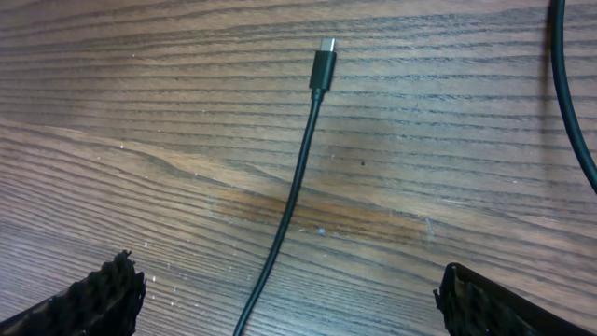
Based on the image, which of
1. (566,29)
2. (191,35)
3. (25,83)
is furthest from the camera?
(25,83)

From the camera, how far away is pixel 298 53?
171 mm

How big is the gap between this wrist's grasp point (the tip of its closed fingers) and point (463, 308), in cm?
4.8

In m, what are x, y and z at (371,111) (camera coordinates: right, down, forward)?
(0.041, -0.030, 0.165)

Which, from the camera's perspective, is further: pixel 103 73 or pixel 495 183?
pixel 103 73

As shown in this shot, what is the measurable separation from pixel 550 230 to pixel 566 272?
0.073 feet

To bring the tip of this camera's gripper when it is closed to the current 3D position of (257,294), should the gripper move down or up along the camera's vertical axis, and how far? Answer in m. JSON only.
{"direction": "down", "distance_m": 0.041}

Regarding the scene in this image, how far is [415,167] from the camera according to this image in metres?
0.162

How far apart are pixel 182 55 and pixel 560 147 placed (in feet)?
0.695

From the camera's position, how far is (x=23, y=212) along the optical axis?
0.212m

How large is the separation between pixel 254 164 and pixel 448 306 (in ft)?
0.396

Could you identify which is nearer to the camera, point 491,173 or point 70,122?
point 491,173

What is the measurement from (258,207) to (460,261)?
114 millimetres

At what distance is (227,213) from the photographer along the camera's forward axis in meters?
0.183

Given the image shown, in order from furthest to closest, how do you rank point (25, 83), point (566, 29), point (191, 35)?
point (25, 83) → point (191, 35) → point (566, 29)

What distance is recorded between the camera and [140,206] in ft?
0.638

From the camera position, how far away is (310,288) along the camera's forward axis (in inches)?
6.92

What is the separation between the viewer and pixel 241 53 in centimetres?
17.7

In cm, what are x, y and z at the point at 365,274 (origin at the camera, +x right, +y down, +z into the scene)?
(3.9, 6.1, 16.9)

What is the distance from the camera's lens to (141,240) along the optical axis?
0.641ft

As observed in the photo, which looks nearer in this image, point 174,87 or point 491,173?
point 491,173

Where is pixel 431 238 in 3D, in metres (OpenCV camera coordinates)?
(0.073, 0.039, 0.162)

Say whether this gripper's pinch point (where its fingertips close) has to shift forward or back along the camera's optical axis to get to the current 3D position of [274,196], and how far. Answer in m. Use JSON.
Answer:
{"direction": "forward", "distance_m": 0.082}

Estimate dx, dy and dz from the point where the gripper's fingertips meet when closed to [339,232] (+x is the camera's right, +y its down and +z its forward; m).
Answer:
(0.025, 0.003, 0.076)

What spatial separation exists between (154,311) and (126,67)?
15.9cm

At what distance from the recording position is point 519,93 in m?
0.151

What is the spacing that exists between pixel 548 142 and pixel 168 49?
0.217m
